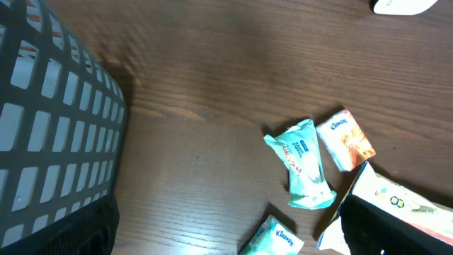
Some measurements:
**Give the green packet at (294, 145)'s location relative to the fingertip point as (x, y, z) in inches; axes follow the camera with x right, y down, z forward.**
(3.5, -0.4, 8.3)

